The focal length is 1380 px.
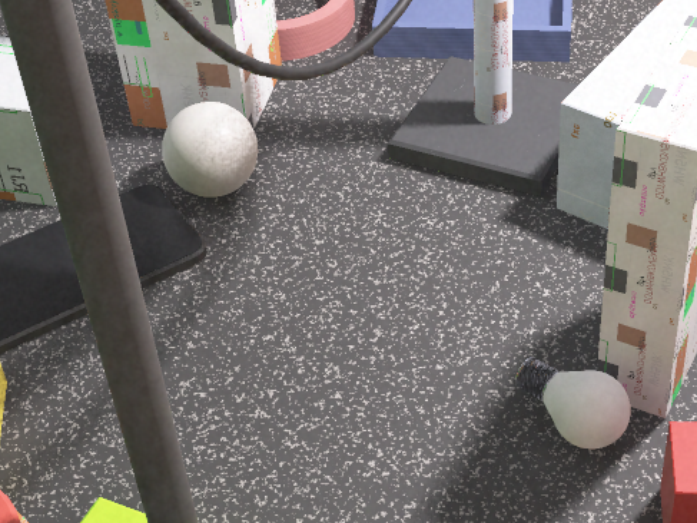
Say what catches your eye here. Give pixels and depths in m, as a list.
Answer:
- tray (451,0): 0.922 m
- phone (43,278): 0.744 m

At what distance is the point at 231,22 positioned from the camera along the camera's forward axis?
77.6 centimetres

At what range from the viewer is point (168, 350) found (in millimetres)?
711

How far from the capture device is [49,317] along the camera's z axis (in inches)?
28.46

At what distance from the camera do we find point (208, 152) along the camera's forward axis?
0.758m

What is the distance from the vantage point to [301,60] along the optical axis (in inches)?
34.97

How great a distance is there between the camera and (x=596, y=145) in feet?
2.362

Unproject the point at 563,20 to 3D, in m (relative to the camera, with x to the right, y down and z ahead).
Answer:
(0.135, -0.151, 0.860)

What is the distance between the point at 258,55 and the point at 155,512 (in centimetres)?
36.5

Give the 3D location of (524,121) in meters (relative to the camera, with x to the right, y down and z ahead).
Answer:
(0.103, -0.082, 0.803)

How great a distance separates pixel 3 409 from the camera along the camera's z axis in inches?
27.06

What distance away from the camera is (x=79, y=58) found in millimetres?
400
